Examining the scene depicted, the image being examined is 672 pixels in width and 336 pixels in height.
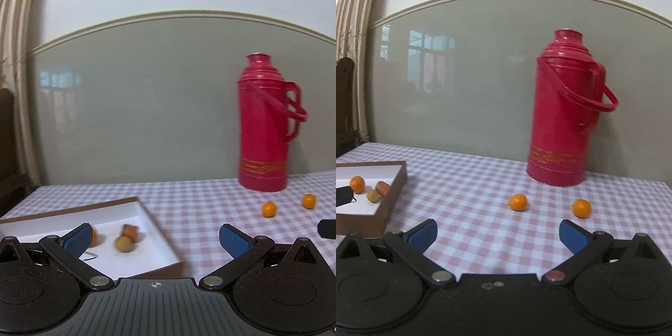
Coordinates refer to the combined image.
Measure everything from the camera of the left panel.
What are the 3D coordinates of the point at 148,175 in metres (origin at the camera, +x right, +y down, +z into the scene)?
(-0.064, 0.023, 0.629)

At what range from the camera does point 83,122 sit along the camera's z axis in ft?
1.956

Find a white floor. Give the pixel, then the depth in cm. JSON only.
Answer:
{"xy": [157, 233], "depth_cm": 27.8}

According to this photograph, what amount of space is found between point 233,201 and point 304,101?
0.466 m

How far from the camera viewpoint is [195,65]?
53.2 centimetres

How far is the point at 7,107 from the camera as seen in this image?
49.4cm

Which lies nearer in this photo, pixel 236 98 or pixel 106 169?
pixel 236 98

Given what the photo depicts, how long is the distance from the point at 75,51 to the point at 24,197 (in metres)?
0.560

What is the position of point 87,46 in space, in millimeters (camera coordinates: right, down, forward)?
(-267, -422, 527)

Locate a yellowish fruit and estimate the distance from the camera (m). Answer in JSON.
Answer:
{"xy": [123, 243], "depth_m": 0.276}

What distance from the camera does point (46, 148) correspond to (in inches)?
24.62

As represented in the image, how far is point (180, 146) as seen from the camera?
60.0 cm

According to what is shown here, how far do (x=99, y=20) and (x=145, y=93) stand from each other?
1.168 feet

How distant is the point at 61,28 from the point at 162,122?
571 millimetres

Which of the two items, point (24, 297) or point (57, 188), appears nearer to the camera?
point (24, 297)

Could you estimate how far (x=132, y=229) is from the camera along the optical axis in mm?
304

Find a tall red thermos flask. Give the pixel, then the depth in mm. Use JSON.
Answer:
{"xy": [265, 124], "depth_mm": 428}

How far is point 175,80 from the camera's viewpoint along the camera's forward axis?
1.800 feet

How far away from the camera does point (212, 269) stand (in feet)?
0.776

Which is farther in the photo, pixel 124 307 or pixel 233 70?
pixel 233 70
